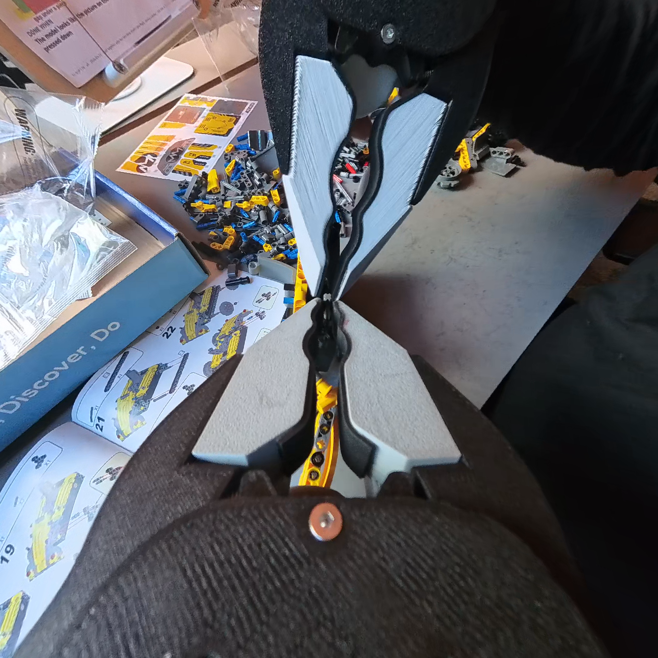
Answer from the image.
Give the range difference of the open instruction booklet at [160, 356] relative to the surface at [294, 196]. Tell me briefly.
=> About 11.6 cm further away.
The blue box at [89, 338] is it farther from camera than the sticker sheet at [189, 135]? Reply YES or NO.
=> NO.
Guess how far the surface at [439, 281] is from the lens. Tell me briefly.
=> About 26.9 cm from the camera.
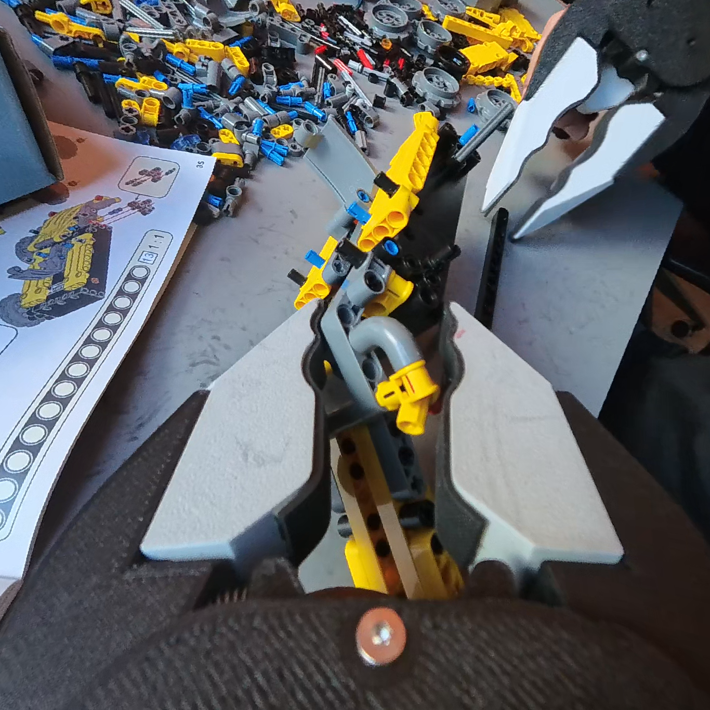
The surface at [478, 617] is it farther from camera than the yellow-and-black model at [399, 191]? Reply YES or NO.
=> NO.
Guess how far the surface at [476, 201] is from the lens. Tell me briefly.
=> About 27.3 cm from the camera.
